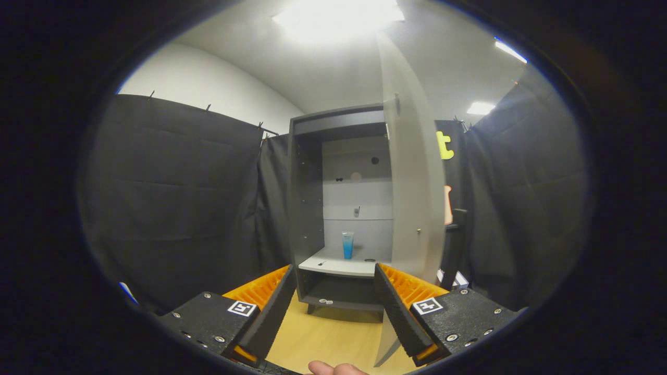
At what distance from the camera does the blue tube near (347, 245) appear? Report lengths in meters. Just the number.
0.647
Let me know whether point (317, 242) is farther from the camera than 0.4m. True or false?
True.
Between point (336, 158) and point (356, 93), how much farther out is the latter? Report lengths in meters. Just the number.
1.374
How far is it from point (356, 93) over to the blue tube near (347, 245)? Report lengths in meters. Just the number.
2.553
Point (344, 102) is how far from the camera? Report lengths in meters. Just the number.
2.474
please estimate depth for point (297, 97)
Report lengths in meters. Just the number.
2.275
